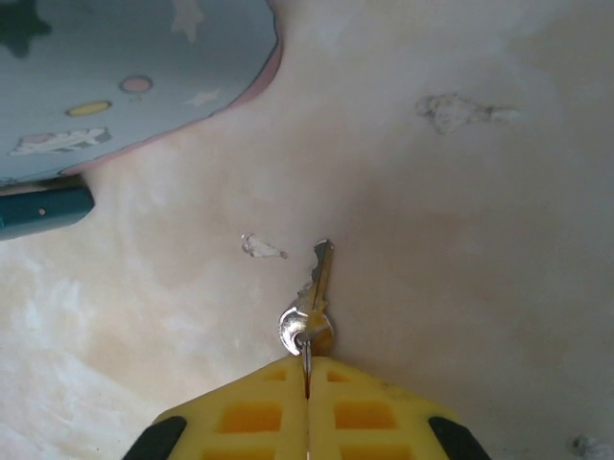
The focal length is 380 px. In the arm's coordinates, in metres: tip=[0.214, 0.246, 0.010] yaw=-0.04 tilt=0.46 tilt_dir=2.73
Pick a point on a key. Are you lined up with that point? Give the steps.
Key: pixel (321, 273)
Spot straight below the gripper: (315, 369)
Gap right in the picture ≈ 0.001 m
Gap up in the picture ≈ 0.026 m
Picture right, in the arm's axes = (cos(yaw), sin(yaw)) = (cos(-0.04), sin(-0.04)) = (0.999, -0.040)
Picture up, in the arm's axes = (-sin(yaw), cos(yaw)) = (0.040, 0.999)
Move = gap right × picture right + gap up × picture up = 0.001 × (0.999, -0.040) + 0.026 × (0.040, 0.999) = (0.002, 0.026) m
Target = tip + move = (0.214, 0.246) + (0.002, 0.026) = (0.216, 0.272) m
Length of the move = √(0.002² + 0.026²) = 0.026 m
Lined up (within 0.02 m)? 0.026 ≥ 0.02, so no
